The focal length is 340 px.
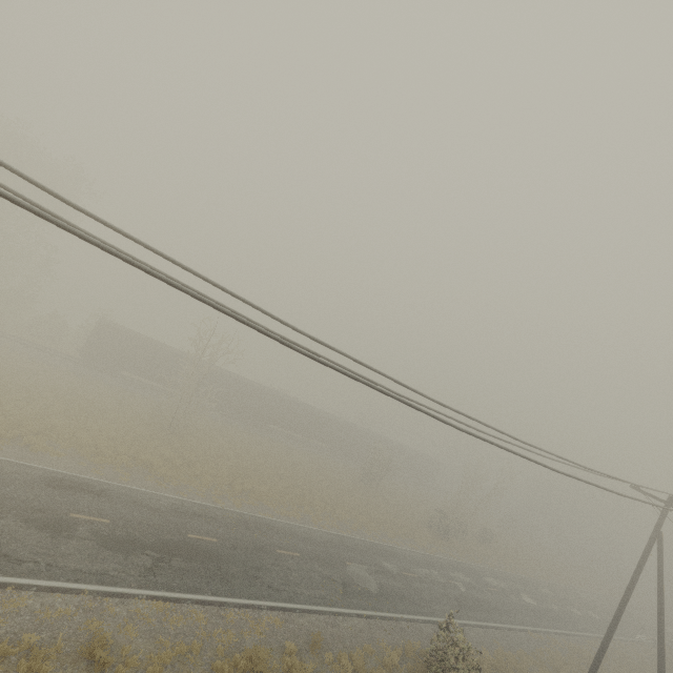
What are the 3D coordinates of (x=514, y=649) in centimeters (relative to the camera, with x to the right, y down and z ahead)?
(1126, 1976, 2125)

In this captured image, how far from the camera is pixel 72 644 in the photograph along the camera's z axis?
9.86 metres

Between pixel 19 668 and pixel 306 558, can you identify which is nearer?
pixel 19 668

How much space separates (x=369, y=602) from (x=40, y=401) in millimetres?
24828

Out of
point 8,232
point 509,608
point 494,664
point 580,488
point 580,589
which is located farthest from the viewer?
point 580,488

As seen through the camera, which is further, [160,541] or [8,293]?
[8,293]

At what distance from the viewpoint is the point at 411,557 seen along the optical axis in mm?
26812

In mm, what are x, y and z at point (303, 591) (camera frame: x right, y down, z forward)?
(-1640, 12622, 16656)

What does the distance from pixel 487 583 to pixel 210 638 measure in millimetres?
26573

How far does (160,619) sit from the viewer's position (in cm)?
1189

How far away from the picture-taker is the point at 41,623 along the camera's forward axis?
1002cm

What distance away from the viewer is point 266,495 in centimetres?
2547

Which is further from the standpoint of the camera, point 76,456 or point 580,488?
point 580,488

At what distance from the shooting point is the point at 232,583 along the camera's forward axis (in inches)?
589

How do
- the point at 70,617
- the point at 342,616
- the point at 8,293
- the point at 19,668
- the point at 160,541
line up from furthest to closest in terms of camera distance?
the point at 8,293, the point at 342,616, the point at 160,541, the point at 70,617, the point at 19,668

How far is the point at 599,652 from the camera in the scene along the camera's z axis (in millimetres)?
15234

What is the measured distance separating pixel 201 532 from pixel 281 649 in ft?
21.9

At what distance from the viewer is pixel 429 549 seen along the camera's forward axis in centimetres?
3119
